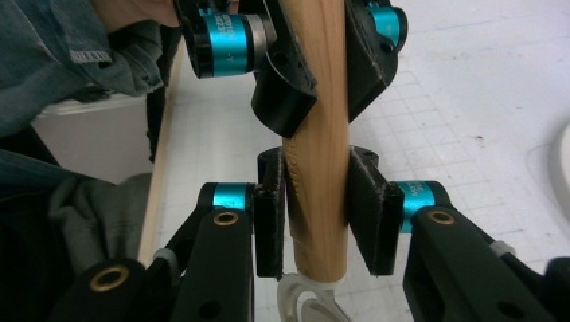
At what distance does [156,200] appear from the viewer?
0.222 meters

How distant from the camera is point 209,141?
257mm

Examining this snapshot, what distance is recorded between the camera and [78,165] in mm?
1142

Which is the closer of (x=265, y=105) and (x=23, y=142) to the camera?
(x=265, y=105)

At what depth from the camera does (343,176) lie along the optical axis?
8.6 centimetres

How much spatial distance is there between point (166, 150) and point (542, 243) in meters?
0.280

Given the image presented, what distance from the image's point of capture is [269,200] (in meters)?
0.069

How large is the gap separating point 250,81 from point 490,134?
225mm

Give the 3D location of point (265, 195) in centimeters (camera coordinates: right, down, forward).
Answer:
(-0.5, 0.8, 7.0)

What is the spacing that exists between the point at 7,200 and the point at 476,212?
0.416m

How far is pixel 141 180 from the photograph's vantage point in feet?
1.090

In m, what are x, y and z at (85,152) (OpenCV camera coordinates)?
(-0.815, -0.032, 1.183)

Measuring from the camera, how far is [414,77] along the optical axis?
291mm

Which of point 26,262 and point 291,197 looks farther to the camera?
point 26,262

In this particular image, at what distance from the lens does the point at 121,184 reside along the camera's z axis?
33.1 centimetres

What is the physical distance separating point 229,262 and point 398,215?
0.042 metres

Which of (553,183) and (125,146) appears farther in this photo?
(125,146)

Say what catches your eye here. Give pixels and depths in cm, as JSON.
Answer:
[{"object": "pale handle", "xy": [316, 167], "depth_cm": 8.4}]
